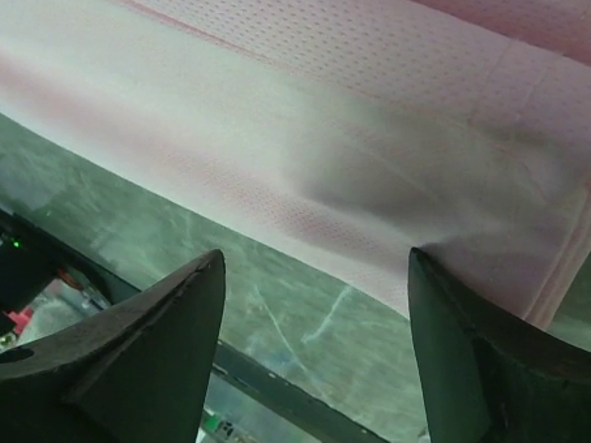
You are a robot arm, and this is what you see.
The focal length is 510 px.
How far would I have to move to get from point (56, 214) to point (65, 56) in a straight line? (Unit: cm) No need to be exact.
approx. 27 centimetres
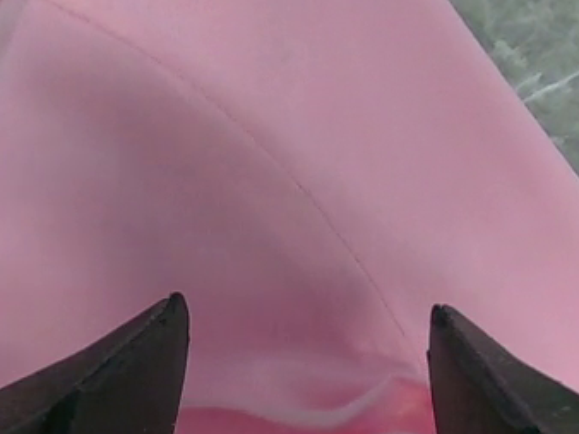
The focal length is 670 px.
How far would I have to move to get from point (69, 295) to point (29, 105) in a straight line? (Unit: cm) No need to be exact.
approx. 5 centimetres
